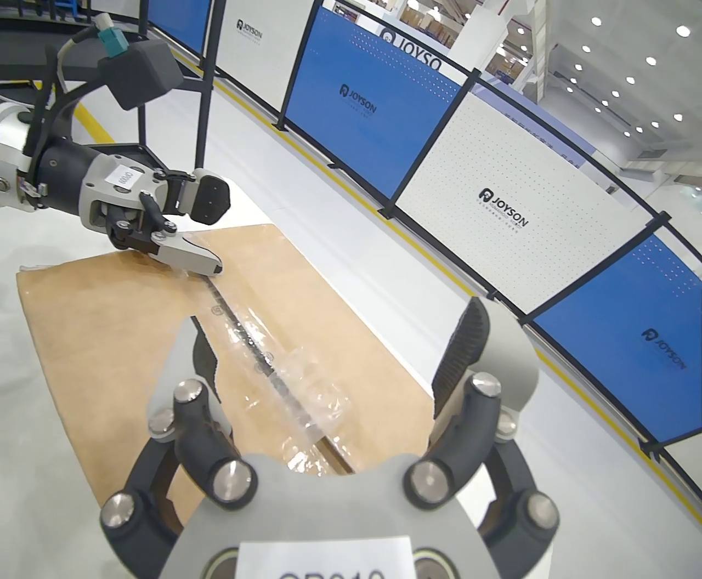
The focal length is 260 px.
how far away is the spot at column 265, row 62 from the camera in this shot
Approximately 2.42 meters
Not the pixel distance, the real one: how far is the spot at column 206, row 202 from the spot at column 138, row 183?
Approximately 0.08 meters
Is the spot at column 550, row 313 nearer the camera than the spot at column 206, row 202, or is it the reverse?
The spot at column 206, row 202
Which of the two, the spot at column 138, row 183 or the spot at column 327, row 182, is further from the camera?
The spot at column 327, row 182
